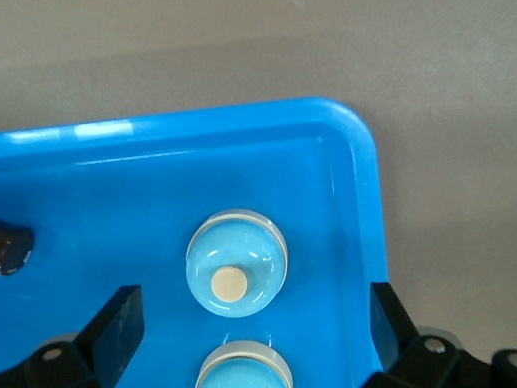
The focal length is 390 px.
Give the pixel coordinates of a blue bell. (235, 264)
